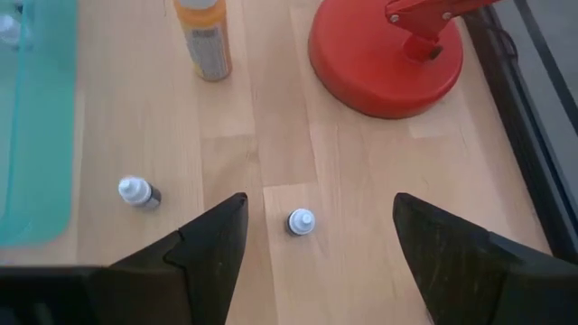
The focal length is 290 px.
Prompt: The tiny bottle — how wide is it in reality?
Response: 0.8 in.

